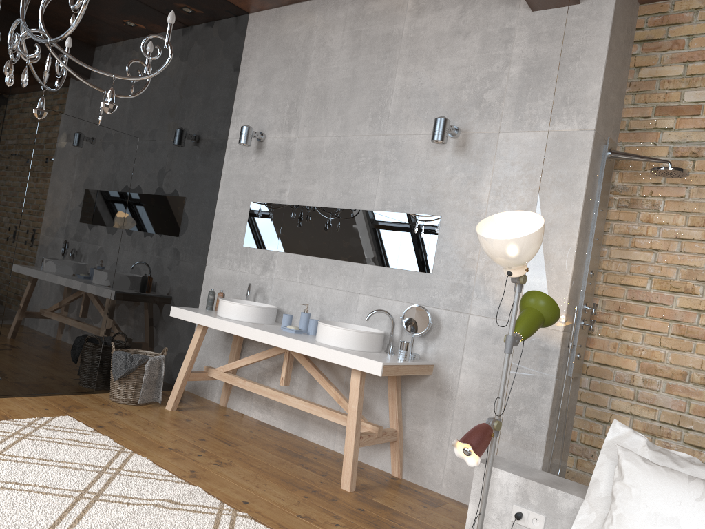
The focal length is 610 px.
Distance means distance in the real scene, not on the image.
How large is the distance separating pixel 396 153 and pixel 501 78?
2.78ft

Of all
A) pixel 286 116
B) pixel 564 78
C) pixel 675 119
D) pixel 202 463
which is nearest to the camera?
pixel 675 119

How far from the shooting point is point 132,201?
4744 mm

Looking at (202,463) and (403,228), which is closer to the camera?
(202,463)

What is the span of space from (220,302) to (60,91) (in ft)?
6.01

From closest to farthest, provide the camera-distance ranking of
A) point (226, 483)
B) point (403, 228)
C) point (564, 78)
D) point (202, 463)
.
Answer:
point (564, 78) < point (226, 483) < point (202, 463) < point (403, 228)

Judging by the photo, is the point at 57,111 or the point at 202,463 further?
the point at 57,111

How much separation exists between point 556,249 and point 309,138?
2510 mm

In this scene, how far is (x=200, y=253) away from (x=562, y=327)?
3.43 meters

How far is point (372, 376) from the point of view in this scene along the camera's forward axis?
4113 millimetres

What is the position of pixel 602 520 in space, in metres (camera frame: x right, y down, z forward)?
(0.87, 0.89, 2.12)

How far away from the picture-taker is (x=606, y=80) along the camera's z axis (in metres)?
2.75

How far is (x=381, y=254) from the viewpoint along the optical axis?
13.7ft

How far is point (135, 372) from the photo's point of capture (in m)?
4.50

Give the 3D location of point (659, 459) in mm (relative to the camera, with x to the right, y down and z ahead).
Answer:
(1088, 691, 2161)

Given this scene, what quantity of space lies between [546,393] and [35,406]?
10.9 feet

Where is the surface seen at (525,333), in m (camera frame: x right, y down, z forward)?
(0.72, 0.29, 2.53)

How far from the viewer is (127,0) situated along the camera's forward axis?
453 centimetres

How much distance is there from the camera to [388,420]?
3.99 m

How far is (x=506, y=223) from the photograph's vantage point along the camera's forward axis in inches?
99.0

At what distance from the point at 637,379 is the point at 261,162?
346 cm

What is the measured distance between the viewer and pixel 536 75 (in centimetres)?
365
